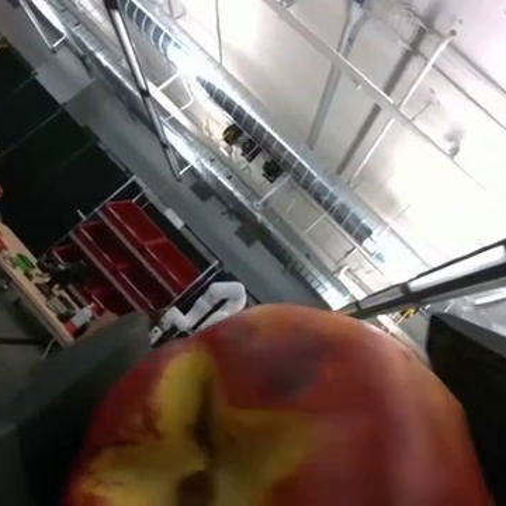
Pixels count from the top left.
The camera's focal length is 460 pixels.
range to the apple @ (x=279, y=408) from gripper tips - 4.5cm.
